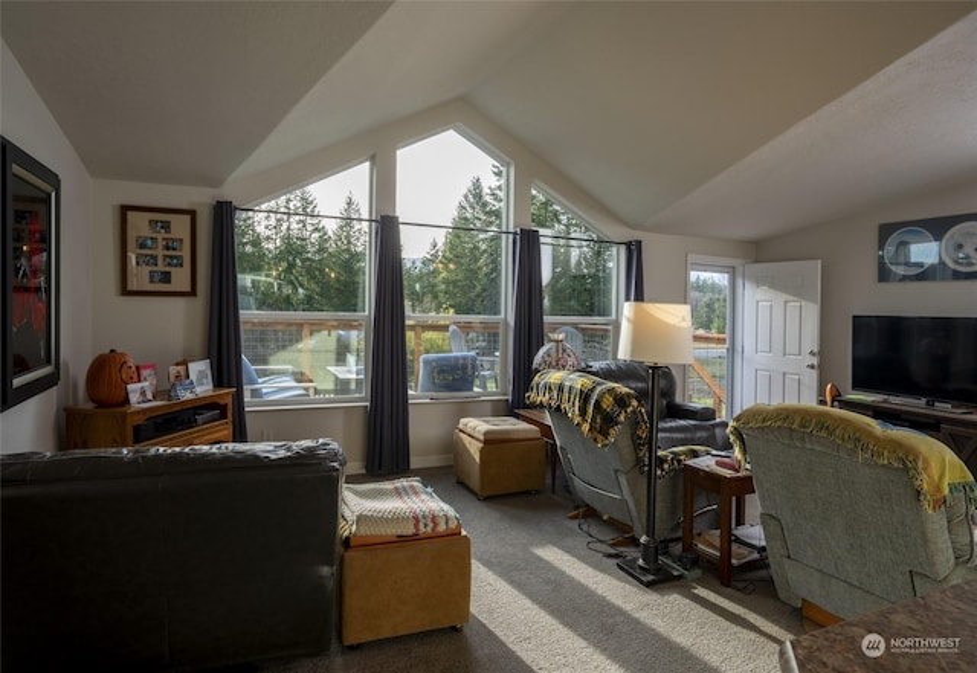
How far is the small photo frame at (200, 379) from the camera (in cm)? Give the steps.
Opposite edges: (197, 360), (203, 394)
Real span ≈ 22.9 cm
Apparent span = √((203 - 197)² + (394 - 360)²) = 35 px
Focal length ≈ 580 px
Depth = focal length × real span / apparent span = 580 × 22.9 / 35 = 379.5 cm
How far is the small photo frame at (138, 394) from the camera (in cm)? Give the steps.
Opposite edges: (127, 392), (153, 392)
Real span ≈ 15.2 cm
Apparent span = 153 - 127 = 26 px
Depth = focal length × real span / apparent span = 580 × 15.2 / 26 = 339.1 cm
